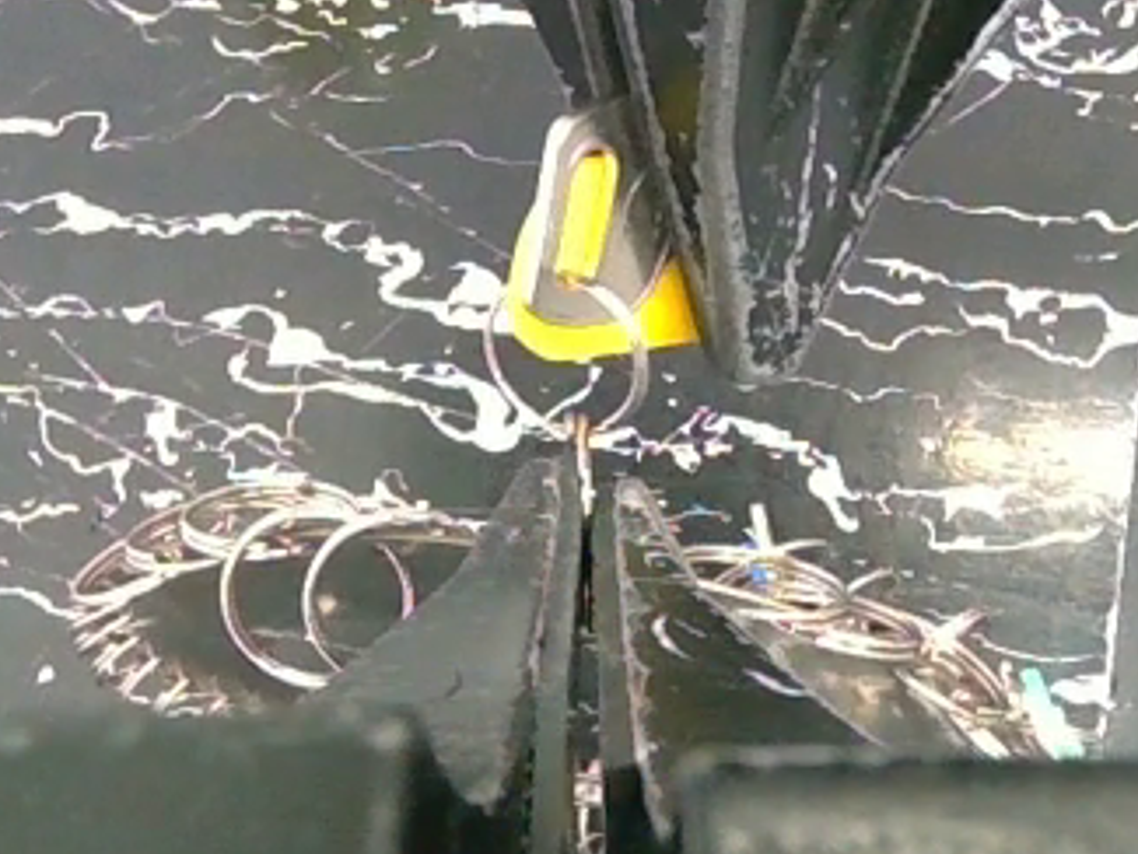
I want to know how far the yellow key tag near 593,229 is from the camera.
13.6 cm

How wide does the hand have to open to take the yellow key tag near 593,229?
1.6 cm

